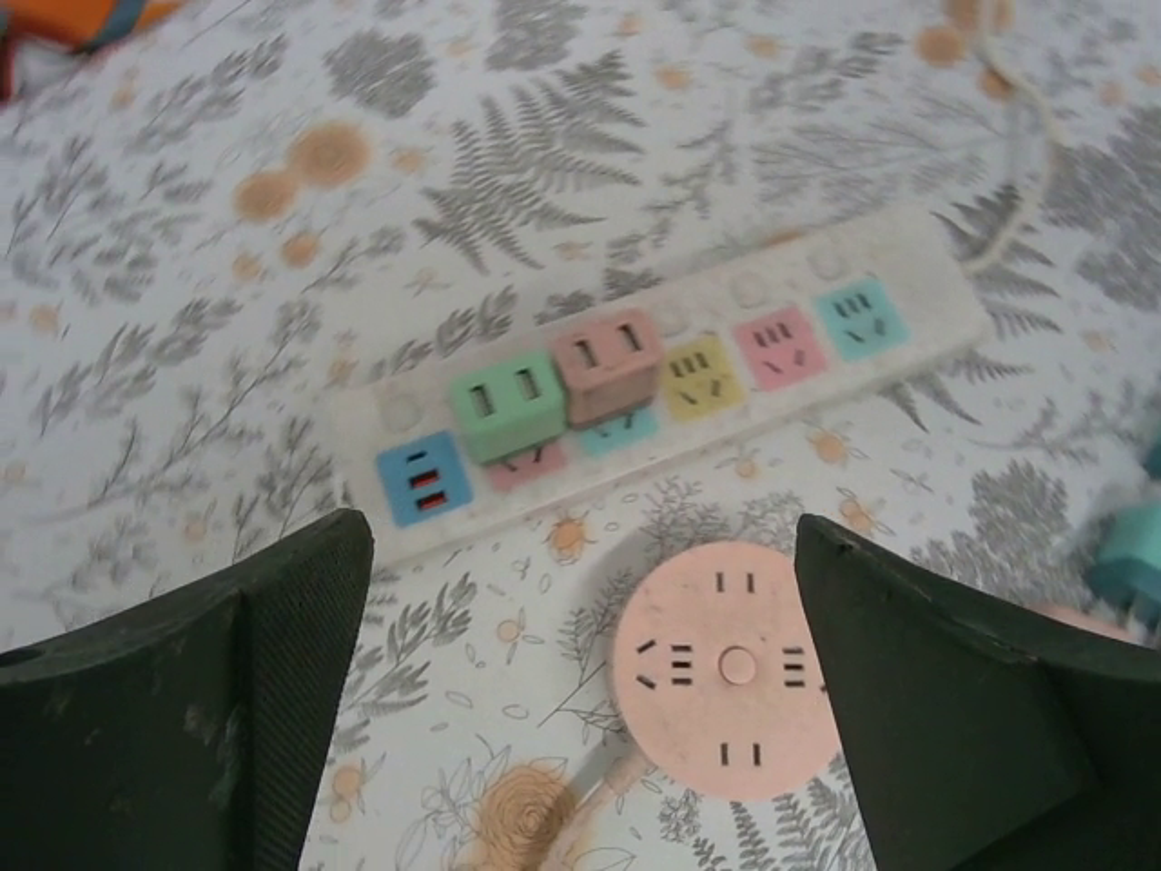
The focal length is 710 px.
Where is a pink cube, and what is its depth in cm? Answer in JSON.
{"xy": [610, 354], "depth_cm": 26.8}
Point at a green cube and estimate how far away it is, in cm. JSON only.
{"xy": [505, 403], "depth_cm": 26.1}
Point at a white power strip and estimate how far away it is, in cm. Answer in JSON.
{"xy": [828, 316], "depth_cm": 32.7}
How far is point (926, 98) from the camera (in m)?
0.40
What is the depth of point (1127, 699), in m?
0.06
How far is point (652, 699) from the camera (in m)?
0.28
